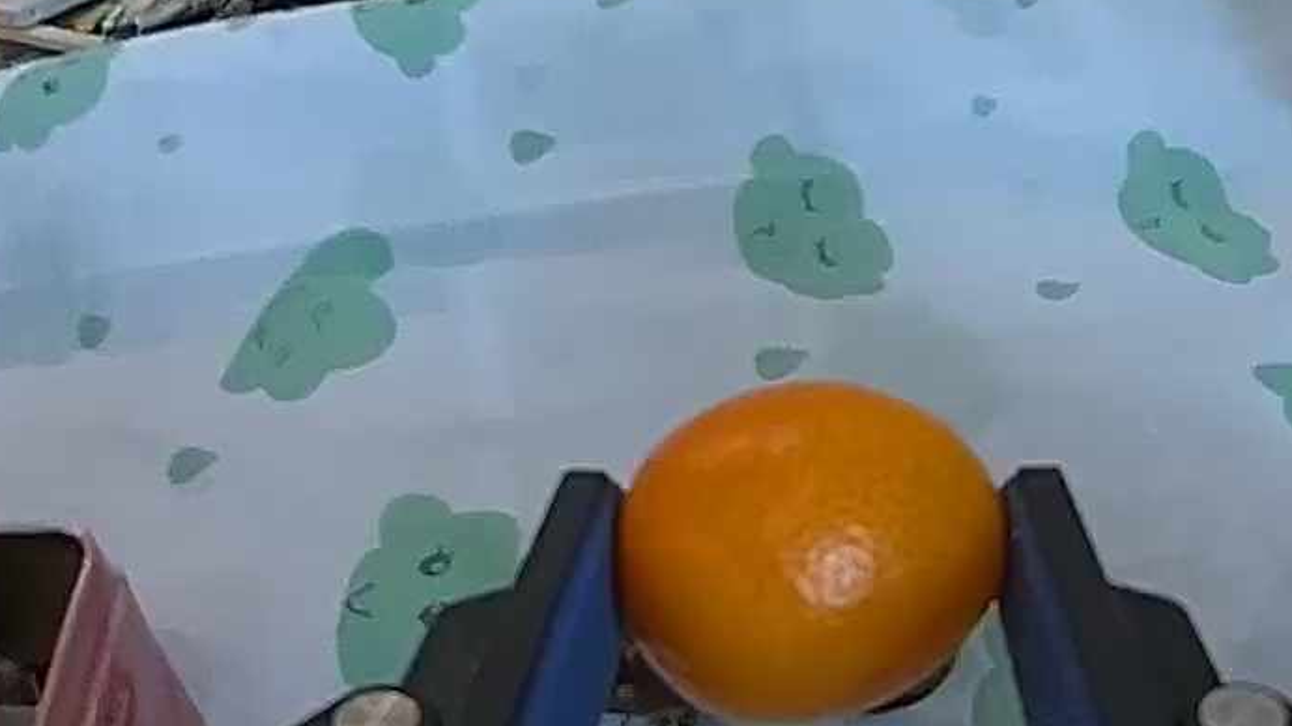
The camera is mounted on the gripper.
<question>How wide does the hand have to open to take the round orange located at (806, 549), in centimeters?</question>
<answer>approximately 3.8 cm</answer>
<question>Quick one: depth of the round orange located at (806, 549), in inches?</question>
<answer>approximately 4.0 in</answer>
